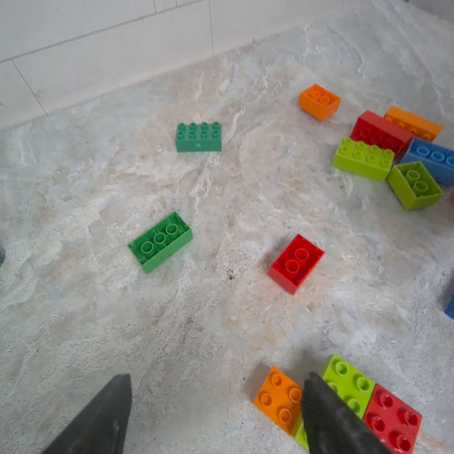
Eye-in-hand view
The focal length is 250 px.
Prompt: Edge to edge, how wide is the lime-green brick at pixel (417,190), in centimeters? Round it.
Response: 4 cm.

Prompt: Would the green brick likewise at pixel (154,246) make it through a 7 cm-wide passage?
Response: Yes.

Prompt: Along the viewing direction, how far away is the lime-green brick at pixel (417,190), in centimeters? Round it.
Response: 28 cm.

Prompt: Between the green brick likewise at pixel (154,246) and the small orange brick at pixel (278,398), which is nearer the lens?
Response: The small orange brick.

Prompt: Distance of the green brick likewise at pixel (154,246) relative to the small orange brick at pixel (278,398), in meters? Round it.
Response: 0.17 m.

